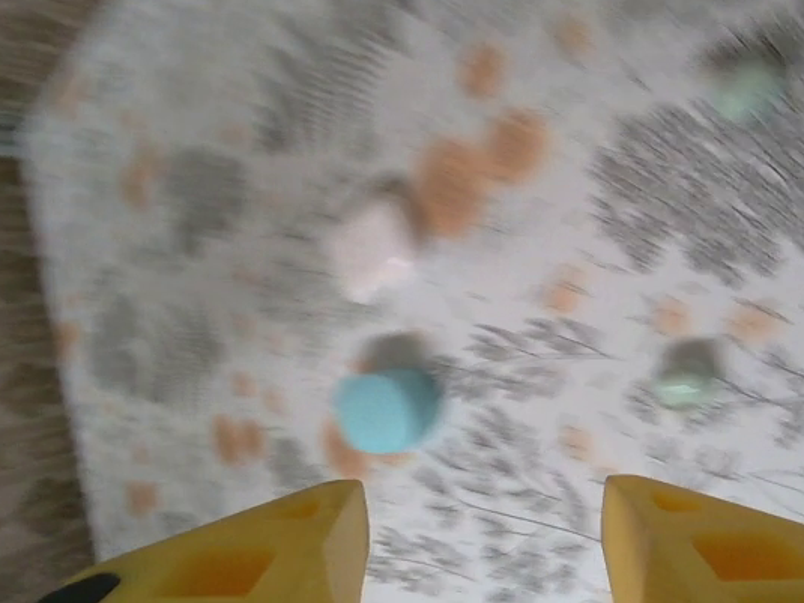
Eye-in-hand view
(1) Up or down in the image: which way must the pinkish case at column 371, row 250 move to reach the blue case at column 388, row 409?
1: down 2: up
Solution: 1: down
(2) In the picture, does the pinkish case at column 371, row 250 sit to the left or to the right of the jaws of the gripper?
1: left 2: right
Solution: 1: left
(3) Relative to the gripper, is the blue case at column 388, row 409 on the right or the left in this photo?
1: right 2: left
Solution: 2: left
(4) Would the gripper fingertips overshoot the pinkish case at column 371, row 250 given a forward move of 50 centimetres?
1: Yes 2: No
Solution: 1: Yes
